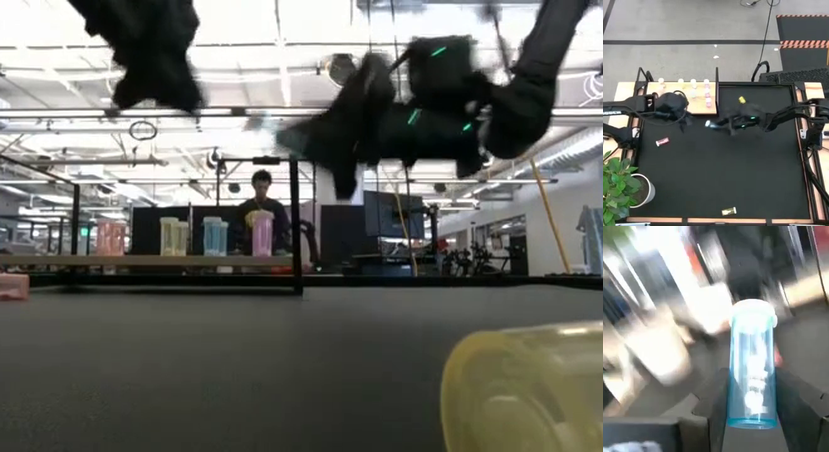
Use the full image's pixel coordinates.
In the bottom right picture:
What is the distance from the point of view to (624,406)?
17.51 inches

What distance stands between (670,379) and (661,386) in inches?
0.96

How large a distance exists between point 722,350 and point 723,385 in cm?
38.7

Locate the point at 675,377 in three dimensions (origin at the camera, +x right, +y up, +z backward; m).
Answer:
(-0.089, -0.086, -0.455)

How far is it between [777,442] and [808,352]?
0.165 metres

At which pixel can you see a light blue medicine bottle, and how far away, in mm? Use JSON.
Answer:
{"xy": [752, 367], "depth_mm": 92}

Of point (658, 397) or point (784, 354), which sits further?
point (658, 397)

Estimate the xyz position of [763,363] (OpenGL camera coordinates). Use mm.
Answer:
(22, -11, -93)

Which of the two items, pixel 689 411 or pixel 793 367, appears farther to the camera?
pixel 793 367

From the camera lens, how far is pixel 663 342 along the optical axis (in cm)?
45.2

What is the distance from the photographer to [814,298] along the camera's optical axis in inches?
18.15

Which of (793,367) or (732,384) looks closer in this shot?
(732,384)

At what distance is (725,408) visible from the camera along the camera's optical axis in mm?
85

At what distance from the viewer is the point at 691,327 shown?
551 millimetres

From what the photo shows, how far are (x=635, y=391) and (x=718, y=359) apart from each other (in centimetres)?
21.1

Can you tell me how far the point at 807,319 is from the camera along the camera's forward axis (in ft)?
1.372

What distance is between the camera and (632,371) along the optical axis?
577mm

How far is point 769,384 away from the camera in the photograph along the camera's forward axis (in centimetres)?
8.9
